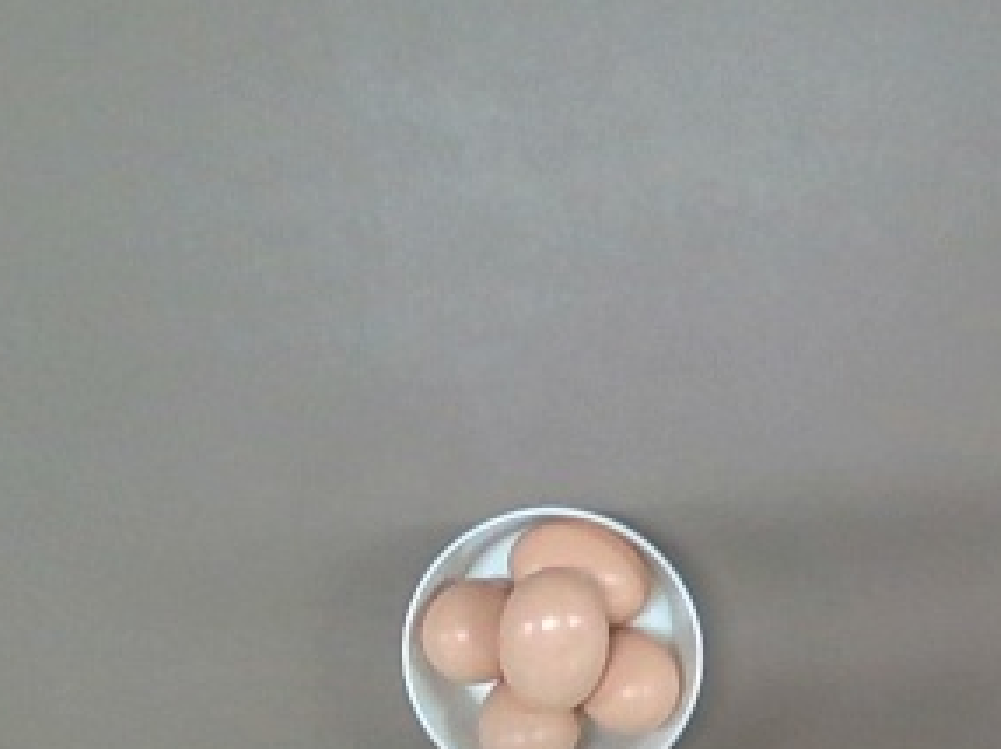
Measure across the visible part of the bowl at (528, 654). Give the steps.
Actual span ≈ 11.9 cm
Edges: (404, 654), (701, 654)
Apparent span = 701 - 404 = 297 px
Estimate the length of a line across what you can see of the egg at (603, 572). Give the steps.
Actual span ≈ 5.6 cm
Edges: (521, 535), (649, 593)
Apparent span = sqrt((649 - 521)^2 + (593 - 535)^2) = 141 px
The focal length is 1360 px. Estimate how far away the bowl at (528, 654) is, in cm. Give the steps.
Distance from the camera = focal length * actual span / apparent span = 1360 * 11.9 / 297 = 54.5 cm
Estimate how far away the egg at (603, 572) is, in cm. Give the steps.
Distance from the camera = focal length * actual span / apparent span = 1360 * 5.6 / 141 = 54.0 cm
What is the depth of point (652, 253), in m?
0.555
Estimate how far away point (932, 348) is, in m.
0.564
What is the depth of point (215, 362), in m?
0.561
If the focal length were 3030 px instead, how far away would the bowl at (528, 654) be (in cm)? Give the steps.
Distance from the camera = focal length * actual span / apparent span = 3030 * 11.9 / 297 = 121.4 cm
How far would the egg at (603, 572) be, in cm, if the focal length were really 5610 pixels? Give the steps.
Distance from the camera = focal length * actual span / apparent span = 5610 * 5.6 / 141 = 222.8 cm
